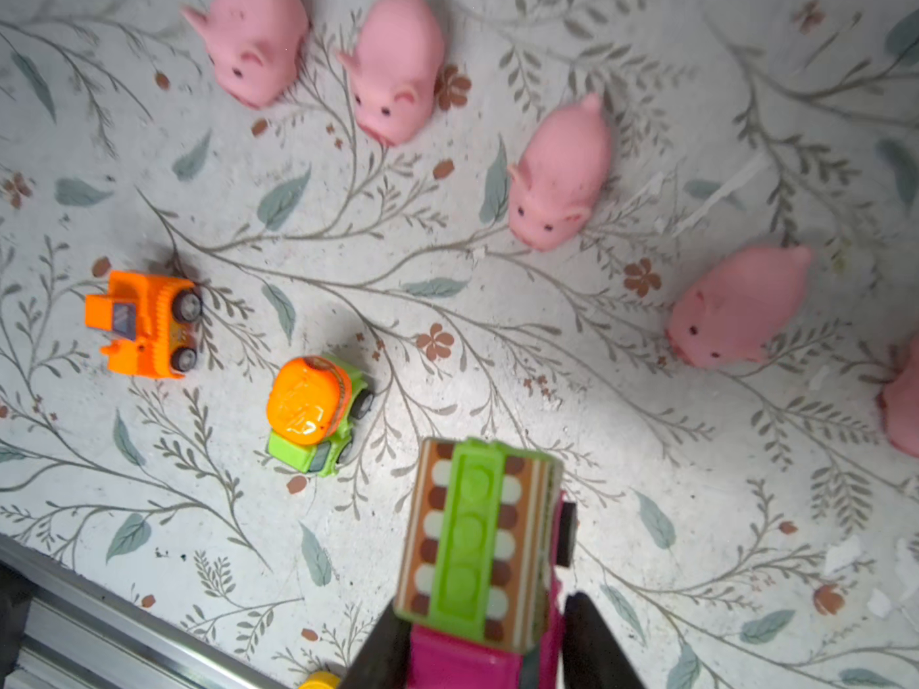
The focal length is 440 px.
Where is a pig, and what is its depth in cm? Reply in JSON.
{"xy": [561, 169], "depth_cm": 15.2}
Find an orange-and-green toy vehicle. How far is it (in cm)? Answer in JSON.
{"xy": [320, 394], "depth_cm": 16.2}
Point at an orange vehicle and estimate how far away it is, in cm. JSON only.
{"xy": [149, 309], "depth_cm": 18.5}
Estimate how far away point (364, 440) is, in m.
0.200
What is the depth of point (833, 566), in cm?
17.8
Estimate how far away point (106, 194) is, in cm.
20.4
